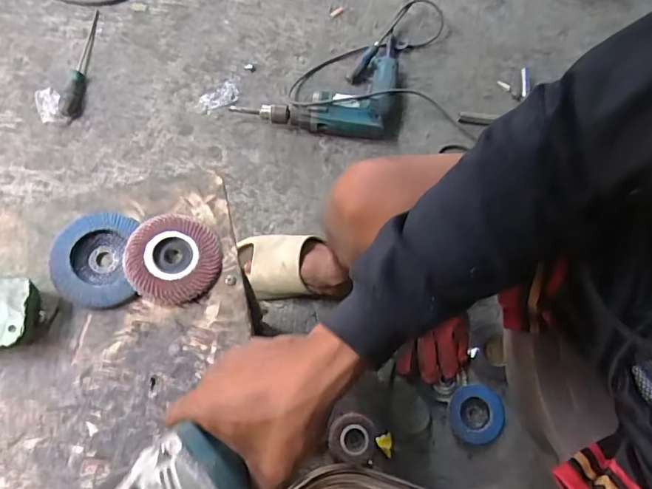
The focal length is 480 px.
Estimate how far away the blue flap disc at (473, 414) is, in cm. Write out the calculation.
Edge pixels: (476, 382), (476, 445)
True size across the line of sight ≈ 11.1 cm
Size in the image = 445 − 382 = 63 px
Depth = focal length × true size / size in the image = 480 × 11.1 / 63 = 84.6 cm
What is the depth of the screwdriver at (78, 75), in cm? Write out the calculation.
Edge pixels: (95, 9), (76, 117)
True size across the line of sight ≈ 23.5 cm
Size in the image = √((95 − 76)² + (117 − 9)²) = 110 px
Depth = focal length × true size / size in the image = 480 × 23.5 / 110 = 102.5 cm
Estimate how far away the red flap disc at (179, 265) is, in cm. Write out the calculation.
Edge pixels: (122, 257), (222, 257)
True size across the line of sight ≈ 9.8 cm
Size in the image = 222 − 122 = 100 px
Depth = focal length × true size / size in the image = 480 × 9.8 / 100 = 47.0 cm
